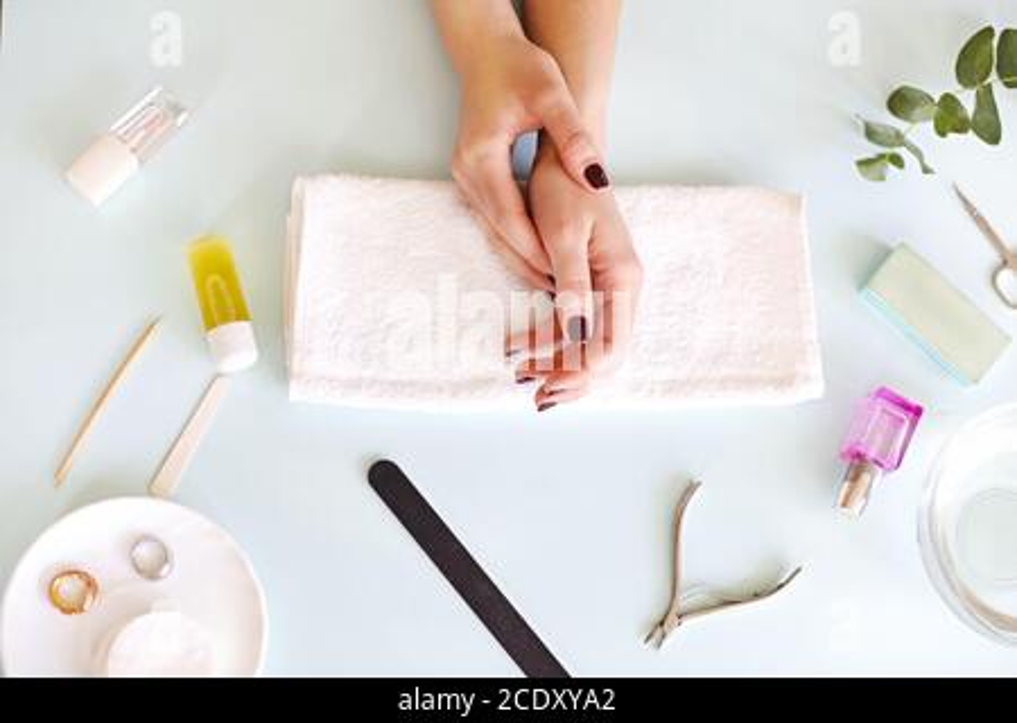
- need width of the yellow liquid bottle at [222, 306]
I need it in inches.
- Just about 1.1 in.
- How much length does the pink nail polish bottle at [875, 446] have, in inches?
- close to 3.3 in
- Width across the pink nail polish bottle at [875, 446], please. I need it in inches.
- Something like 1.5 in.
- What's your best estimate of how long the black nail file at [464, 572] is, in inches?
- That's around 6.8 in.
